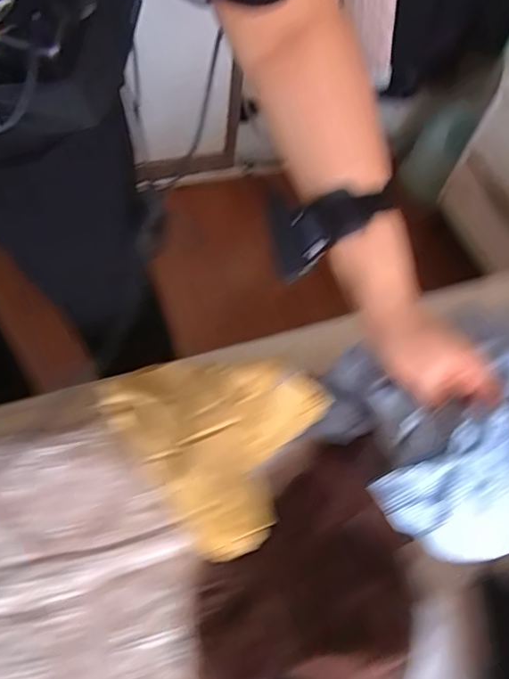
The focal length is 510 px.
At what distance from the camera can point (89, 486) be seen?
1.653ft

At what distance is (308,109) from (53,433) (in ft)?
1.303

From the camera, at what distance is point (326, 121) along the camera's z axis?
37.7 centimetres

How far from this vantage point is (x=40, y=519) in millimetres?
493

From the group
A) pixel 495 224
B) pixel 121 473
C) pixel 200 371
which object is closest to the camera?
pixel 121 473

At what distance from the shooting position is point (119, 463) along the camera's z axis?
520 millimetres

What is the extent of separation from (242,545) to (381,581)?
0.133 m

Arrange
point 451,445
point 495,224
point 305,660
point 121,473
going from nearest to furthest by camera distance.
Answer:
point 451,445, point 305,660, point 121,473, point 495,224

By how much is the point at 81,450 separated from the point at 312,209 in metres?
0.336

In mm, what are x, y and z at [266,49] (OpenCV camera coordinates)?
(8, -213, 379)

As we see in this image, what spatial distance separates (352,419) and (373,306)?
0.197 m

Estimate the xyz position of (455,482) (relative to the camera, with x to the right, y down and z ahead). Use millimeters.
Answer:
(140, 100, 356)

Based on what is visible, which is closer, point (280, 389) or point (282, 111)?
point (282, 111)

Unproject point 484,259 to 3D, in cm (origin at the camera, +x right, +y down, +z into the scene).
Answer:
(59.7, -20.7, 134.0)

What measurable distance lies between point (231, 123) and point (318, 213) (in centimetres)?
112.5

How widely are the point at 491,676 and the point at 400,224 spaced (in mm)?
404

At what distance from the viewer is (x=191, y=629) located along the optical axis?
45.4 cm

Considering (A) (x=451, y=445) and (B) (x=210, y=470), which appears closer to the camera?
(A) (x=451, y=445)

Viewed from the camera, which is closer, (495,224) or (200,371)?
(200,371)

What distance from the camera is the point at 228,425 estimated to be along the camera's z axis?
1.714 ft

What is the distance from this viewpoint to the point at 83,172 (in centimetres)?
52.3

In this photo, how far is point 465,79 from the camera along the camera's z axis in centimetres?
136.0

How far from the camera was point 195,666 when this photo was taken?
0.440m
